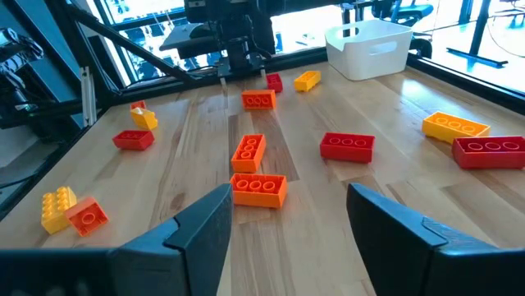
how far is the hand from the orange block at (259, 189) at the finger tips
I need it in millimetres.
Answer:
190 millimetres
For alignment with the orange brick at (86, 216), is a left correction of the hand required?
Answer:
yes
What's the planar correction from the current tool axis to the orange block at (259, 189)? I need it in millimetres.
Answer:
left: 20 millimetres, down: 90 millimetres
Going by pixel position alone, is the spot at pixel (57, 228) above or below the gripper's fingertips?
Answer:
below
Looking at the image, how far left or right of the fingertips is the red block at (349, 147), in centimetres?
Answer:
right: 9.0 centimetres
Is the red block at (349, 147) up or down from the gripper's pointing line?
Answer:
down
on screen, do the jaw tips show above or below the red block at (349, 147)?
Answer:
below
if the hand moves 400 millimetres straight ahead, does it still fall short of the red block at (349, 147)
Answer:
no
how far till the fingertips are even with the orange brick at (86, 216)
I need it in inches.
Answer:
6.4 inches
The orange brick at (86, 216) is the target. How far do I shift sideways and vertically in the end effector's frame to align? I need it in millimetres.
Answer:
left: 220 millimetres, down: 124 millimetres
